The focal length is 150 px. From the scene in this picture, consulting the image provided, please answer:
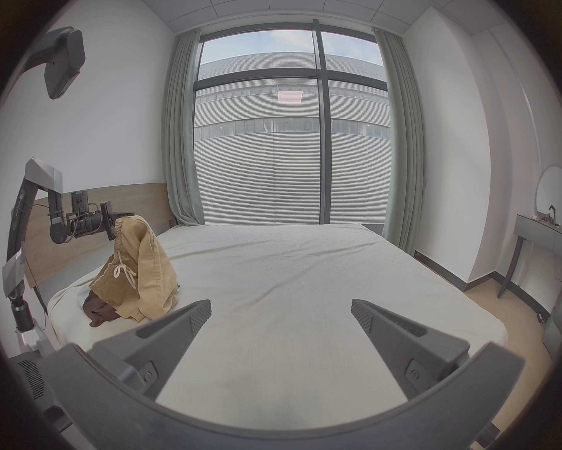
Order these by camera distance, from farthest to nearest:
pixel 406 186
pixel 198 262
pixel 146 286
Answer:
pixel 406 186 → pixel 198 262 → pixel 146 286

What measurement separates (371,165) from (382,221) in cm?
61.5

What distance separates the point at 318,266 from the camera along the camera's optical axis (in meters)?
0.71

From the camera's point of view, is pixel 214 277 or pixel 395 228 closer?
pixel 214 277

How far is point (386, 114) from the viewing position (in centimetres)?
120.5

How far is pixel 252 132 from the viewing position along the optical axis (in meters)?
1.37

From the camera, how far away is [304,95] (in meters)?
1.28

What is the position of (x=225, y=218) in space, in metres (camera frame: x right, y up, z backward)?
(-0.600, 0.075, -1.583)

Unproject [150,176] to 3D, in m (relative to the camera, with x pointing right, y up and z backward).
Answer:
(-1.251, 0.469, -1.140)

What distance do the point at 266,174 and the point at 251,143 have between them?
347 mm

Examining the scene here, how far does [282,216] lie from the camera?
160.3 cm

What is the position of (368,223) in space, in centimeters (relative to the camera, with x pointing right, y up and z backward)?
(94.2, 2.7, -148.8)

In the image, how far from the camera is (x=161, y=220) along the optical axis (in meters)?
1.23

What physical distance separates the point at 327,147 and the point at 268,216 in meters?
0.91

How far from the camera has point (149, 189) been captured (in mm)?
1077

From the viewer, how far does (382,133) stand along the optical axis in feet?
4.14

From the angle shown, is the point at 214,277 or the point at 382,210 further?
the point at 382,210

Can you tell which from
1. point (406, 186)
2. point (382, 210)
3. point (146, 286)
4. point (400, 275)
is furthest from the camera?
point (382, 210)

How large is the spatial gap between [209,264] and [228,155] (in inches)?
45.66

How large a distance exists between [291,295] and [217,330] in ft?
0.89

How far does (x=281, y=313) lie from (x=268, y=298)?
83mm

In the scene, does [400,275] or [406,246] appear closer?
[400,275]

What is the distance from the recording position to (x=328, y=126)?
1.25 meters
